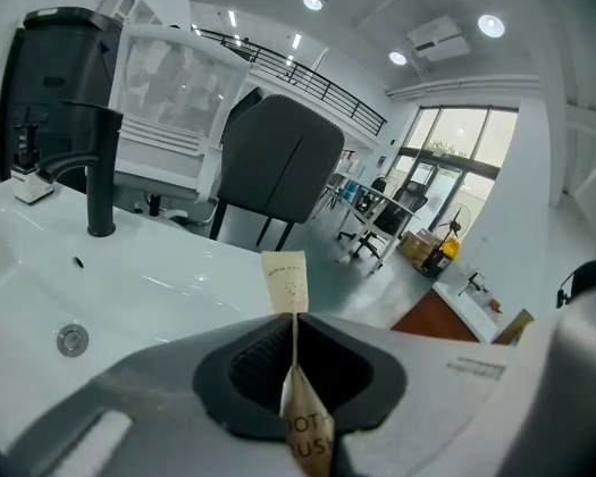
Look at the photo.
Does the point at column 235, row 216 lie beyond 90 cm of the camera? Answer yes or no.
yes
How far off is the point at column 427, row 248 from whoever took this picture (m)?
It's 2.711 m away.
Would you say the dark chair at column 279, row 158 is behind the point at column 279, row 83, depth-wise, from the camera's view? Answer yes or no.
no
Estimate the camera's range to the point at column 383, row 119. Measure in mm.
That's 4187 mm.
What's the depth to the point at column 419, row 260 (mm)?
2831 mm from the camera.
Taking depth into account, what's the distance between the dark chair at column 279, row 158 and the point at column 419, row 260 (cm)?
Roughly 335.5 cm.
